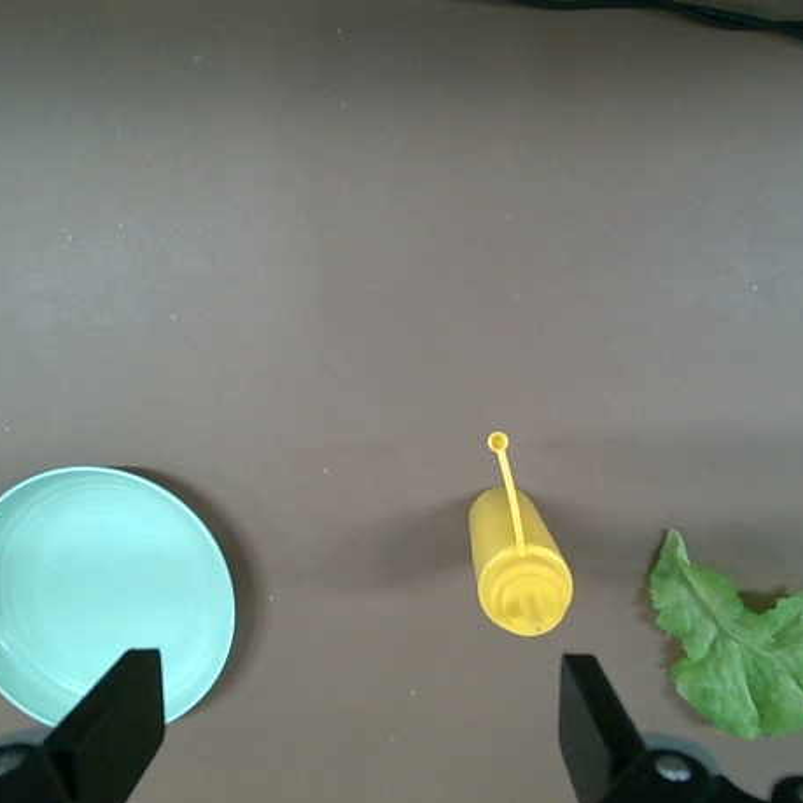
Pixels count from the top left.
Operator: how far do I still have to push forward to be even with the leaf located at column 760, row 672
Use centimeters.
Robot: 29.2 cm
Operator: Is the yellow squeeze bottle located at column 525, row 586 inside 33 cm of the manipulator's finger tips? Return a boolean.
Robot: True
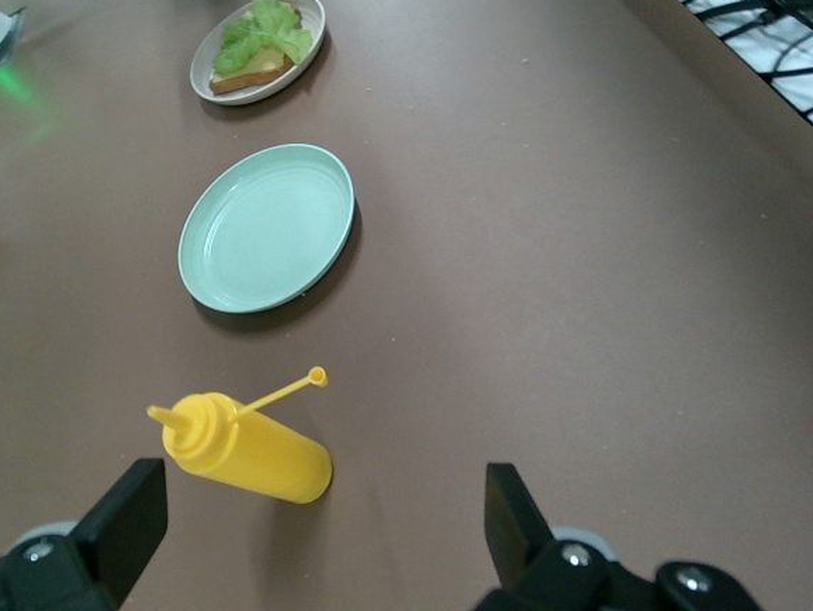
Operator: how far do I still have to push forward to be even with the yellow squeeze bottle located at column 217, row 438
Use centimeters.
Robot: 13.7 cm
